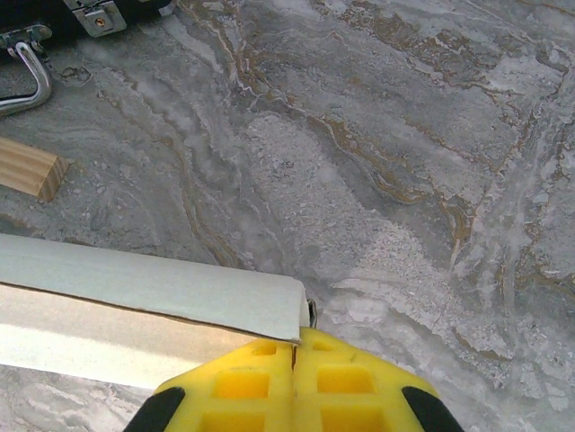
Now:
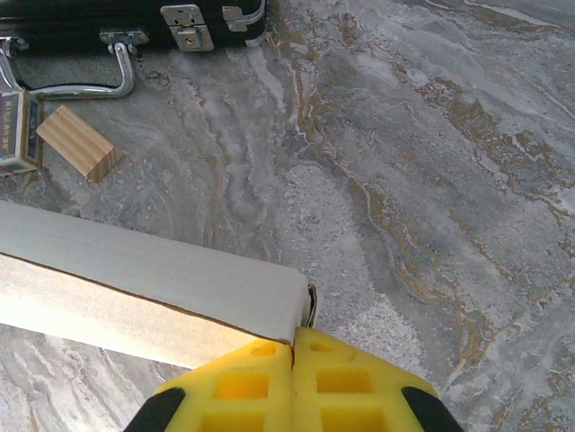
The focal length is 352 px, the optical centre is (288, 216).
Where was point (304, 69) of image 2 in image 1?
[226, 26]
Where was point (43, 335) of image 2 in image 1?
[54, 372]
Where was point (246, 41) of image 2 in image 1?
[159, 10]
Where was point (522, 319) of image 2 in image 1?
[491, 190]
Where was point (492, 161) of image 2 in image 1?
[425, 64]
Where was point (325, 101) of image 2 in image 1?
[258, 51]
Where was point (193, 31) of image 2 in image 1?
[101, 9]
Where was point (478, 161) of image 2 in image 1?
[413, 67]
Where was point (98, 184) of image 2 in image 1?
[53, 202]
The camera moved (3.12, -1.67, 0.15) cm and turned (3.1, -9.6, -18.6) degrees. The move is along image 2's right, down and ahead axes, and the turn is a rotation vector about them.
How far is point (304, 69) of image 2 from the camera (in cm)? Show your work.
Match in image 1: (226, 26)
Lens distortion: small
Corrected for the turn = (226, 26) rotated by (-3.1, 9.6, 18.6) degrees = (344, 50)
Disparity in x = 344 - 304 = 40 px
Pixels from centre = 344 - 288 = 56 px
Depth = (focal length * move right - pixels from centre * move ahead) / disparity = (352 * 3.12 - 56 * 0.15) / 40 = (1098.24 - 8.4) / 40 = 1089.84 / 40 = 27.2 cm
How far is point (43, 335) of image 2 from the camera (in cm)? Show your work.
Match in image 1: (54, 372)
Lens distortion: small
Corrected for the turn = (54, 372) rotated by (-3.1, 9.6, 18.6) degrees = (91, 310)
Disparity in x = 91 - 43 = 48 px
Pixels from centre = 91 - 288 = -197 px
Depth = (focal length * move right - pixels from centre * move ahead) / disparity = (352 * 3.12 - (-197) * 0.15) / 48 = (1098.24 - (-29.55)) / 48 = 1127.79 / 48 = 23.5 cm
